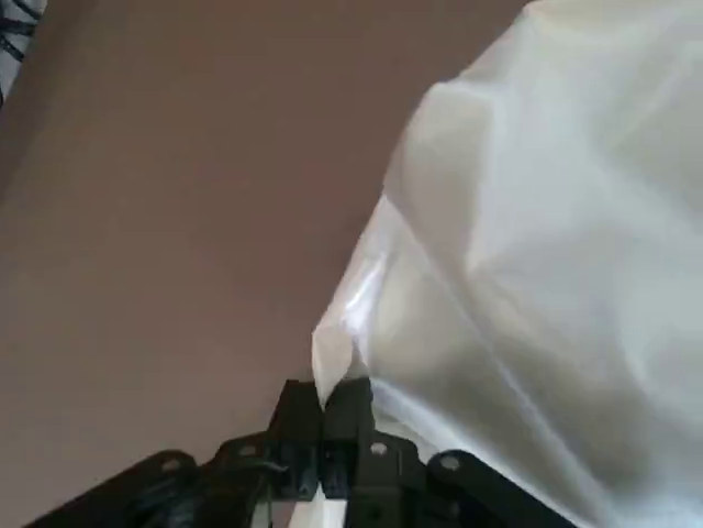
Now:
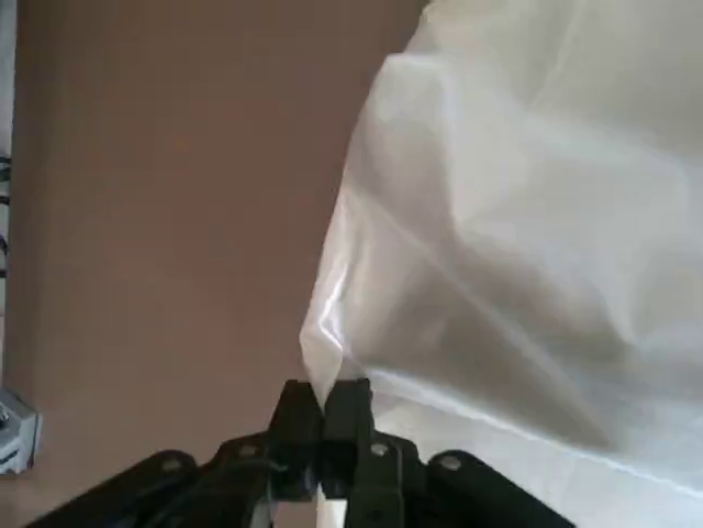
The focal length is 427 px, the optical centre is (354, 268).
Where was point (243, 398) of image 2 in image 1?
[187, 346]
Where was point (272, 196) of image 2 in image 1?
[297, 146]
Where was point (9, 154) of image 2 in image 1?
[41, 9]
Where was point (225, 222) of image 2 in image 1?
[238, 157]
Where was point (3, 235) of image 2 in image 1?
[3, 92]
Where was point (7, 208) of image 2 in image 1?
[18, 65]
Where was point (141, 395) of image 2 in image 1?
[83, 306]
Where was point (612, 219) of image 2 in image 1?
[638, 289]
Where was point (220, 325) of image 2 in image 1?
[192, 261]
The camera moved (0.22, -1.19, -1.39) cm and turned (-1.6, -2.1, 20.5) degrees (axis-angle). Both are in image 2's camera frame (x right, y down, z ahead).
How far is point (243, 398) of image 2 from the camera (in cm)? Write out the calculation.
Same point in image 1: (187, 346)
Lens distortion: small
Without the rotation = (187, 346) rotated by (1.6, 2.1, -20.5) degrees = (240, 383)
Shift in y = 383 − 398 = -15 px
Pixels from centre = 383 − 268 = 115 px
Depth = (focal length × move down − pixels from centre × move ahead) ÷ shift = (427 × (-1.19) − 115 × (-1.39)) ÷ (-15) = (-508.13 − (-159.85)) ÷ (-15) = -348.28 ÷ (-15) = 23.2 cm
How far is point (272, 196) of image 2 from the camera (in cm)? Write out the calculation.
Same point in image 1: (297, 146)
Lens distortion: small
Without the rotation = (297, 146) rotated by (1.6, 2.1, -20.5) degrees = (271, 159)
Shift in y = 159 − 196 = -37 px
Pixels from centre = 159 − 268 = -109 px
Depth = (focal length × move down − pixels from centre × move ahead) ÷ shift = (427 × (-1.19) − (-109) × (-1.39)) ÷ (-37) = (-508.13 − 151.51) ÷ (-37) = -659.64 ÷ (-37) = 17.8 cm
